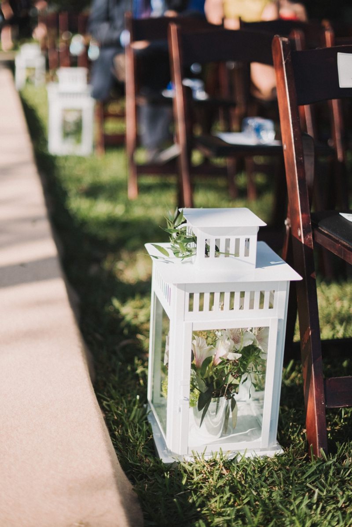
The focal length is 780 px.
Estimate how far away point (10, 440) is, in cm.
134.7
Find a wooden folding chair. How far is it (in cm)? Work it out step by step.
Location: (136, 81)
Opposite edges: (133, 198), (156, 18)
Size in pixels = √((156 - 133)² + (198 - 18)²) = 181 px
Physical size ≈ 68.6 cm
Depth = focal length × physical size / size in pixels = 780 × 68.6 / 181 = 295.6 cm
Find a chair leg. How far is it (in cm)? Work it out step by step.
Location: (311, 348)
Opposite edges: (298, 239), (319, 456)
Size in pixels = √((319 - 298)² + (456 - 239)²) = 218 px
Physical size ≈ 40.3 cm
Depth = focal length × physical size / size in pixels = 780 × 40.3 / 218 = 144.2 cm
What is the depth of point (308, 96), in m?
1.506
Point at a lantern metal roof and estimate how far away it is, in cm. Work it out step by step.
Location: (223, 268)
Opposite edges: (153, 264), (300, 277)
Size in pixels = √((300 - 153)² + (277 - 264)²) = 148 px
Physical size ≈ 25.8 cm
Depth = focal length × physical size / size in pixels = 780 × 25.8 / 148 = 136.0 cm
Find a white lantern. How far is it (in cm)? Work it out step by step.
Location: (217, 339)
Opposite edges: (209, 455), (225, 210)
Size in pixels = √((225 - 209)² + (455 - 210)²) = 246 px
Physical size ≈ 44.1 cm
Depth = focal length × physical size / size in pixels = 780 × 44.1 / 246 = 139.8 cm
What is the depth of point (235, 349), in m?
1.409
